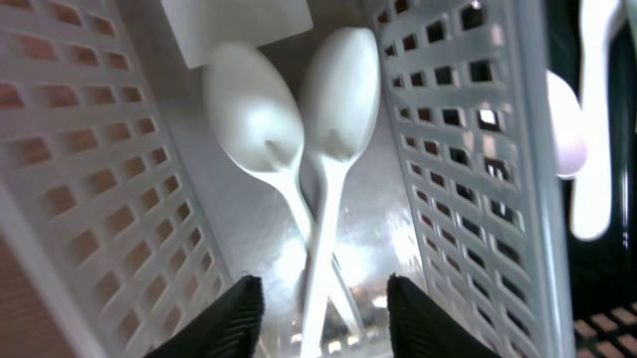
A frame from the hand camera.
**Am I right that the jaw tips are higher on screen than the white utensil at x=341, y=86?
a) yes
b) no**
b

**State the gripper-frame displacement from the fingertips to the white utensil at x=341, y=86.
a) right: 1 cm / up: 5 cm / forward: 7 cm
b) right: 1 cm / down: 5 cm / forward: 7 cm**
a

